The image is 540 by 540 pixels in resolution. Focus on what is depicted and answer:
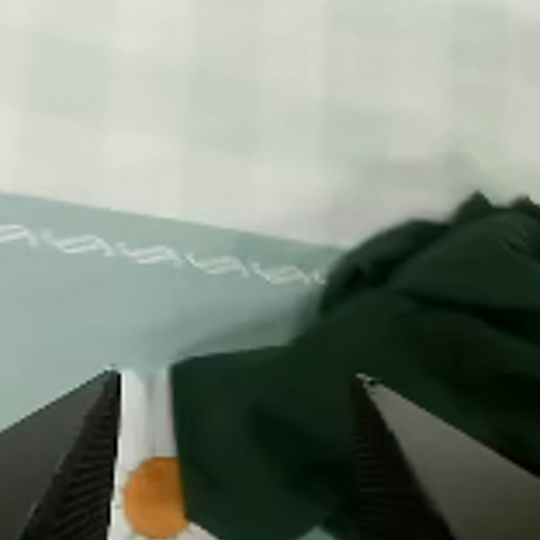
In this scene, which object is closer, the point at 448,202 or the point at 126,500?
the point at 126,500

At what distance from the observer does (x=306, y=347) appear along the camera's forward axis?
0.393m

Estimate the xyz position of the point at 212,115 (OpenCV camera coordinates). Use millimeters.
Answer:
(-29, -78, 419)

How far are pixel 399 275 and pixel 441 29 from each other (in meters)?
0.156

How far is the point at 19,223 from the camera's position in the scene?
1.225 ft

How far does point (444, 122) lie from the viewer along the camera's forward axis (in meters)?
0.476

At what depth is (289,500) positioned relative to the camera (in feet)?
1.275

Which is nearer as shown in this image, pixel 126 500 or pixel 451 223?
pixel 126 500

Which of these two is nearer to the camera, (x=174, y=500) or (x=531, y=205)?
(x=174, y=500)

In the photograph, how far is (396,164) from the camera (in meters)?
0.460

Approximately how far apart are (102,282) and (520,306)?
0.201 metres

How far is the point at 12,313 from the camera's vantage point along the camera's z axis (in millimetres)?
368

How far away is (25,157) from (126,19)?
87 millimetres

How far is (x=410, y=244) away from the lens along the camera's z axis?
17.57 inches

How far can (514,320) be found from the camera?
409 mm

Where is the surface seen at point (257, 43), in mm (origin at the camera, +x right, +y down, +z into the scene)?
(-6, -118, 433)

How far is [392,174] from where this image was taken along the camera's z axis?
45.8 cm

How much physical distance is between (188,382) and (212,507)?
5.9cm

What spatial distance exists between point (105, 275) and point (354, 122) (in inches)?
6.35

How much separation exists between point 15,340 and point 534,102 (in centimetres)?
33.3

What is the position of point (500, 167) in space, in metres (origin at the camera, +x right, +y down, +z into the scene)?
(0.134, -0.060, 0.489)
